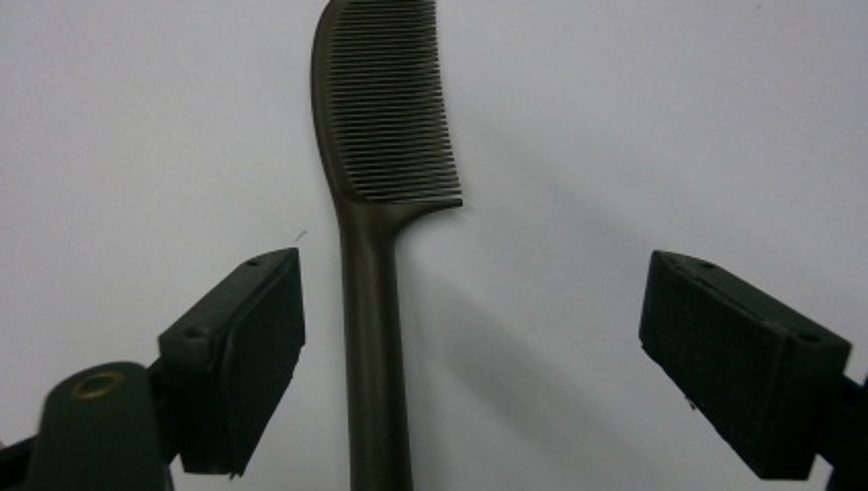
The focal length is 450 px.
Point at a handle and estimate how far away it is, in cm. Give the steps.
Location: (377, 412)
Opposite edges: (347, 361), (402, 357)
Size in pixels = √((402 - 347)² + (361 - 357)²) = 55 px
Physical size ≈ 1.9 cm
Distance from the camera = focal length × physical size / size in pixels = 450 × 1.9 / 55 = 15.5 cm
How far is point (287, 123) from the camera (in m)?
0.177
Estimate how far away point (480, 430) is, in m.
0.151
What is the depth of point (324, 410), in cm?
15.4
